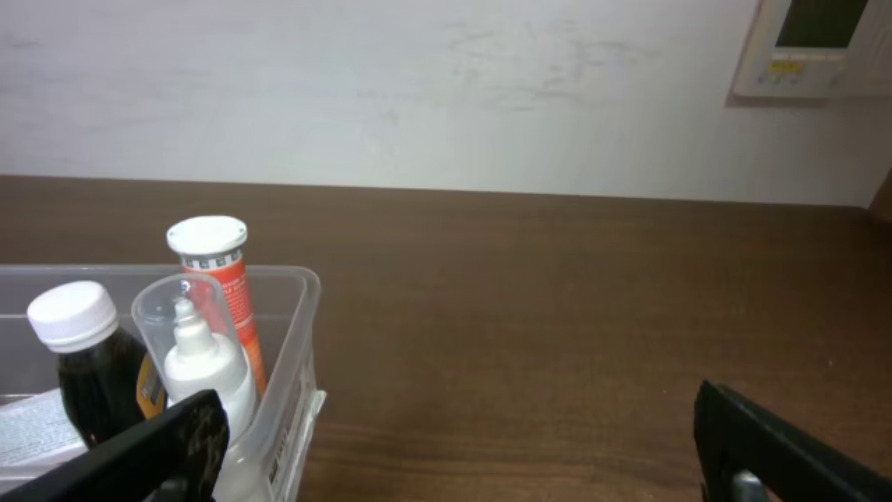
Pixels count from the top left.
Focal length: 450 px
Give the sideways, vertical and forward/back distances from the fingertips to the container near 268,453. Left: 2.7 inches, then down: 3.0 inches, then forward: 2.2 inches
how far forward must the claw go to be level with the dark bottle 3.9 inches
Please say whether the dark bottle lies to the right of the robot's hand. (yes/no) No
